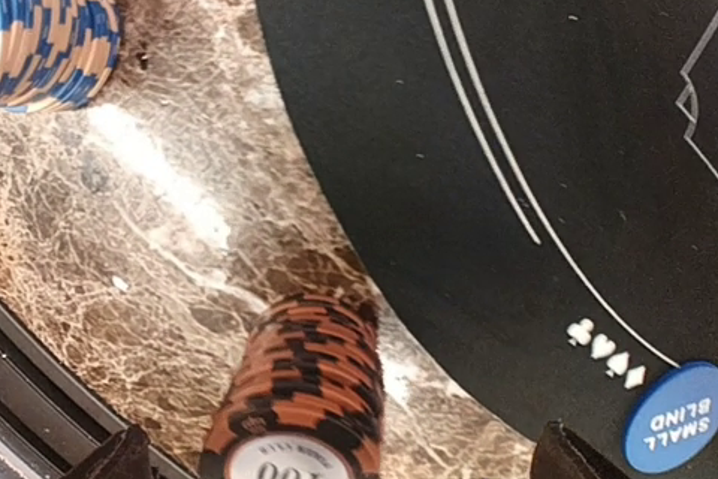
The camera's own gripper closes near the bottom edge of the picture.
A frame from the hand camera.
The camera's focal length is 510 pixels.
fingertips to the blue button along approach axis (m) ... 0.040
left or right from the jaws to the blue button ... right
